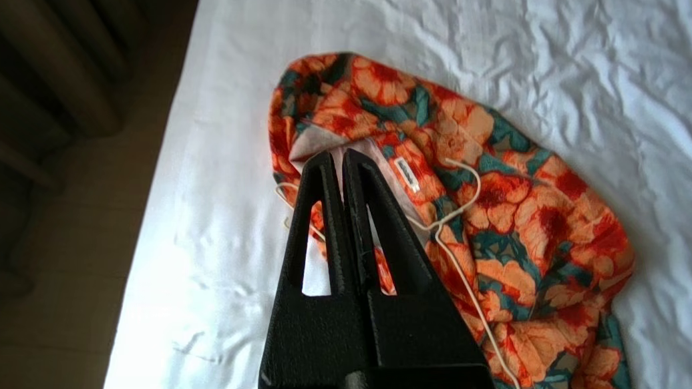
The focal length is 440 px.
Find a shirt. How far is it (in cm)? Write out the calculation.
Pixel: (513, 219)
Edge pixels: (292, 62), (628, 363)
Size in the image = √((628 − 292)² + (363 − 62)²) = 451 px
Actual size ≈ 59.9 cm
Distance = focal length × actual size / size in the image = 440 × 59.9 / 451 = 58.4 cm
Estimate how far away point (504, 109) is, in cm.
68.5
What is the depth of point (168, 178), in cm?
67.6
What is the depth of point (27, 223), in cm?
136.3
